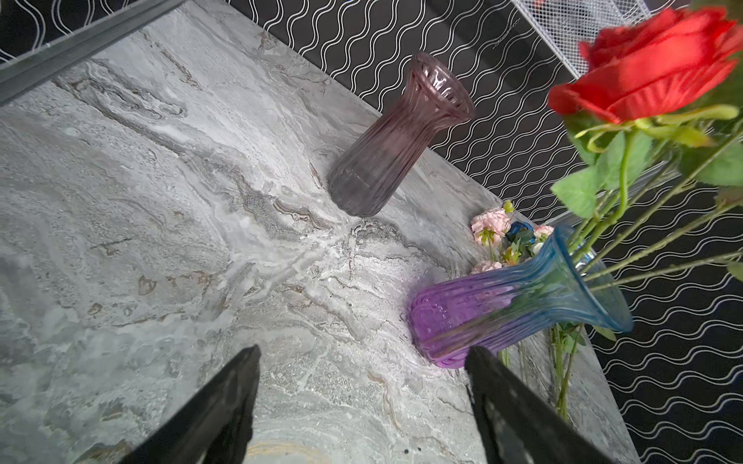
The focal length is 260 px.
* **the dark vase at 434,103 lateral offset from the gripper axis:** 7.2 cm right.
* **fingers to the dark vase at 434,103 forward along the tool axis:** 23.2 cm.
* **offset to the red rose at 656,63, gripper frame:** 15.7 cm right / 9.5 cm up / 9.8 cm forward.
* **Own-frame vertical end effector shift toward the dark vase at 434,103:** Up.
